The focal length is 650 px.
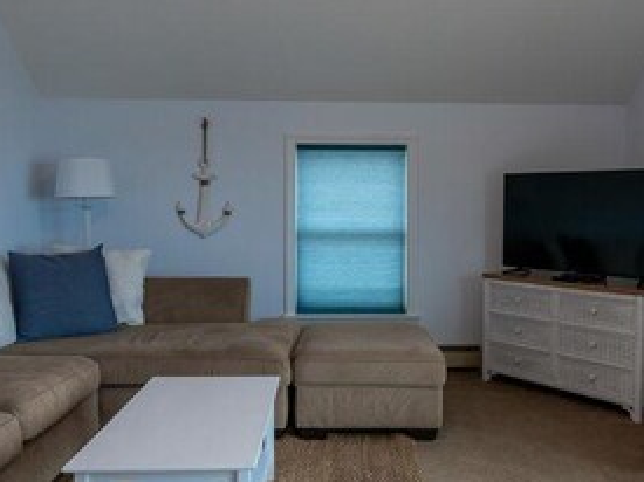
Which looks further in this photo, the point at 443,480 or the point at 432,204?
the point at 432,204

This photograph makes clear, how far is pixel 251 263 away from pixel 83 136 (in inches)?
56.8

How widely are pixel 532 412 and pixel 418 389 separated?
2.80ft

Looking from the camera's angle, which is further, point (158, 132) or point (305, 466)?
point (158, 132)

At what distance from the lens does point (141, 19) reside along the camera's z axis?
12.6 ft

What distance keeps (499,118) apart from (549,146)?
40 cm

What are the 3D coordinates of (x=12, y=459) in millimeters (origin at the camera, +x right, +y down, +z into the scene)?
(-1061, 741, 2387)

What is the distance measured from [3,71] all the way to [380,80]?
2343 mm

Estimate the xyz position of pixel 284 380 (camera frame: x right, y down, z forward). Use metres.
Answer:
(-0.17, 0.66, 3.24)

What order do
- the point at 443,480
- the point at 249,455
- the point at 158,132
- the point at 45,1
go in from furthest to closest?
the point at 158,132 > the point at 45,1 > the point at 443,480 > the point at 249,455

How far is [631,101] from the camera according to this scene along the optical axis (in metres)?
4.35

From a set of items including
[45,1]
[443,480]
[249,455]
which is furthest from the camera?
[45,1]

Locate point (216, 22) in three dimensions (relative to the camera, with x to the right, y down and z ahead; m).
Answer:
(-0.63, -1.34, 3.85)

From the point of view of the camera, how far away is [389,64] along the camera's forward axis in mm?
4126

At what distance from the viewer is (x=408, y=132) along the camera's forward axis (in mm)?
4480

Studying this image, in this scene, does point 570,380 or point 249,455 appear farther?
point 570,380

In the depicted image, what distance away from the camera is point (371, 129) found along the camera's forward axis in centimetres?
448

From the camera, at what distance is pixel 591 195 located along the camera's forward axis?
12.5 ft

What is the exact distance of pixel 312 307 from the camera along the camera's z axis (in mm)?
4634

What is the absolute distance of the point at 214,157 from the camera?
4.49 meters

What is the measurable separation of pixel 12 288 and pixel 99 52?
61.9 inches

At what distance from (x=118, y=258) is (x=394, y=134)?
6.53ft

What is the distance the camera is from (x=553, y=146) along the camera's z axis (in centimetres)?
448
